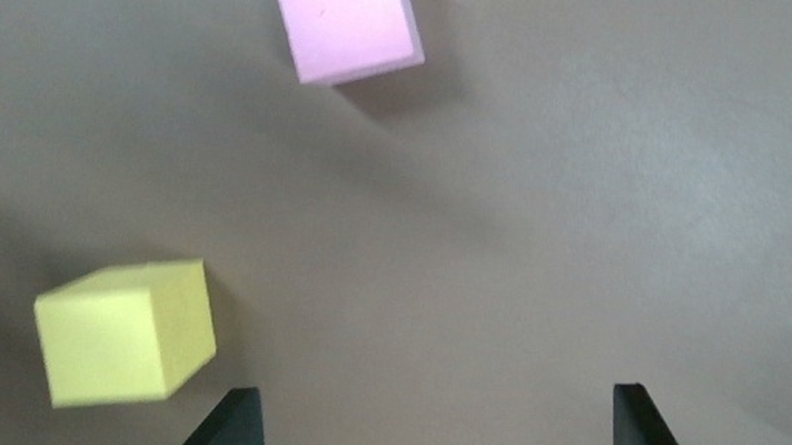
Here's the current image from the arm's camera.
(1) After mirroring the image top-to-bottom, on which side of the gripper, left or right, would the skewed yellow block at (x=127, y=333) sit?
Solution: left
(2) If you cut the photo in half but wanted to keep the skewed yellow block at (x=127, y=333), which half would you keep, left or right?
Solution: left
